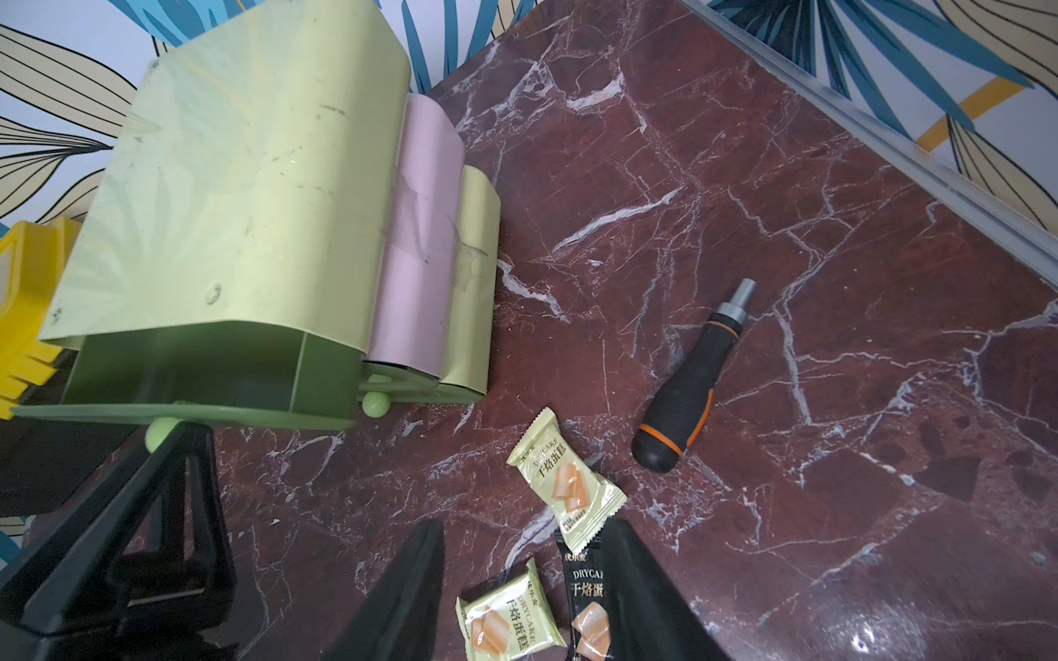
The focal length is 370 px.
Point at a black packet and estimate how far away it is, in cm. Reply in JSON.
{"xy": [582, 568], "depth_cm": 26.6}
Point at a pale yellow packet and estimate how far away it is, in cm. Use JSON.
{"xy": [508, 627], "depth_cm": 27.0}
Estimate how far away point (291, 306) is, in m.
0.167
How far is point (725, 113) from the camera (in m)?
0.350
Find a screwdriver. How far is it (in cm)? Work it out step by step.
Position in the image: (678, 411)
Edges: (644, 466), (754, 288)
Apparent size = sqrt((754 - 644)^2 + (466 - 288)^2) = 209 px
Real size ≈ 15.2 cm
Distance from the camera = focal length * real size / apparent size = 370 * 15.2 / 209 = 26.9 cm
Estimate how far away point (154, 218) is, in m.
0.195
